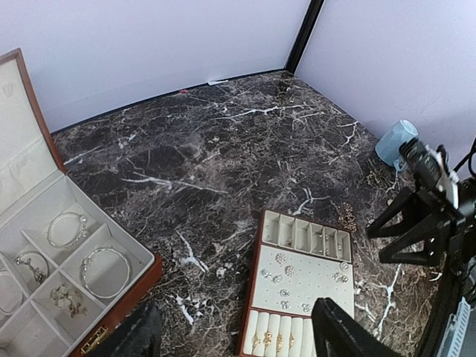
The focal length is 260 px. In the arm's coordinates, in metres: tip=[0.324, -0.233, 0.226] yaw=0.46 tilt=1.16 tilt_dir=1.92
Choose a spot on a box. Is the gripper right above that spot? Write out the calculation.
Box: at (53, 227)
Spot straight below the gripper: (190, 347)
Offset right in the image ≈ -0.205 m
Offset up in the image ≈ 0.123 m
Image right, in the arm's axes = (cos(yaw), sin(yaw)) = (cos(0.46), sin(0.46)) = (0.896, 0.444)
Image up, in the arm's axes = (-sin(yaw), cos(yaw)) = (-0.444, 0.896)
Move = offset right · image right + offset up · image up = -0.205 · (0.896, 0.444) + 0.123 · (-0.444, 0.896) = (-0.238, 0.019) m
New position = tip + move = (0.324, -0.233) + (-0.238, 0.019) = (0.086, -0.214) m
Distance to move = √((-0.238)² + 0.019²) = 0.239 m
Lined up (within 0.02 m)? 0.239 ≥ 0.02, so no
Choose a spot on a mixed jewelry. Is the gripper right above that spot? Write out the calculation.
Mixed jewelry: at (82, 219)
Spot straight below the gripper: (190, 347)
Offset right in the image ≈ -0.161 m
Offset up in the image ≈ 0.139 m
Image right, in the arm's axes = (cos(yaw), sin(yaw)) = (cos(0.46), sin(0.46)) = (0.896, 0.444)
Image up, in the arm's axes = (-sin(yaw), cos(yaw)) = (-0.444, 0.896)
Move = offset right · image right + offset up · image up = -0.161 · (0.896, 0.444) + 0.139 · (-0.444, 0.896) = (-0.206, 0.053) m
New position = tip + move = (0.324, -0.233) + (-0.206, 0.053) = (0.118, -0.180) m
Distance to move = √((-0.206)² + 0.053²) = 0.213 m
Lined up (within 0.02 m)? 0.213 ≥ 0.02, so no
